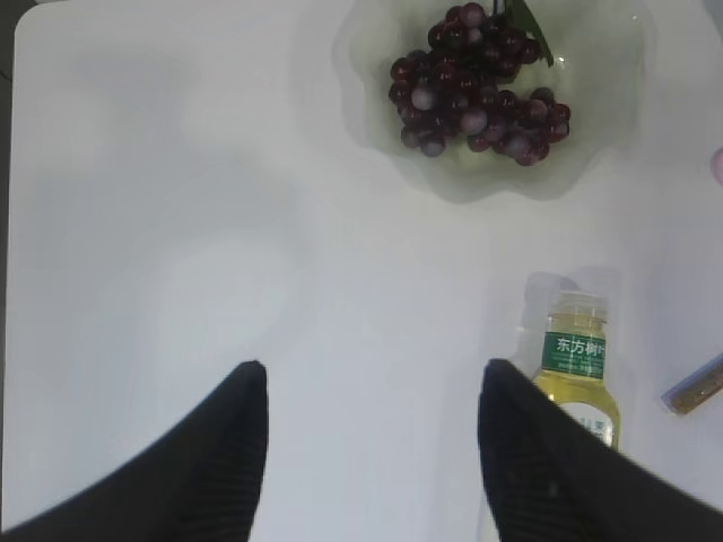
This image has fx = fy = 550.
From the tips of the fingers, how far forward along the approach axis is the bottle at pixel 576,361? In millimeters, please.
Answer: 228
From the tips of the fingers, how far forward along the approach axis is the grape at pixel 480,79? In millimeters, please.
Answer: 324
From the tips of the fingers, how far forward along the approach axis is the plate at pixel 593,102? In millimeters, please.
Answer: 370
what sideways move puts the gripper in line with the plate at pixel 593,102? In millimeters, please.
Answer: 184 to the right
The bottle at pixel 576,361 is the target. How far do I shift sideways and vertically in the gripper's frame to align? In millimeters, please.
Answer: 142 to the right and 133 down
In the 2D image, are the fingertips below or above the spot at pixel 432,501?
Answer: above
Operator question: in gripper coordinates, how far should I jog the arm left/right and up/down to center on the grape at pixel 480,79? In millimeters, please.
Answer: 82 to the right and 45 up
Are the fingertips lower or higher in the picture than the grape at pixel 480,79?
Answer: lower
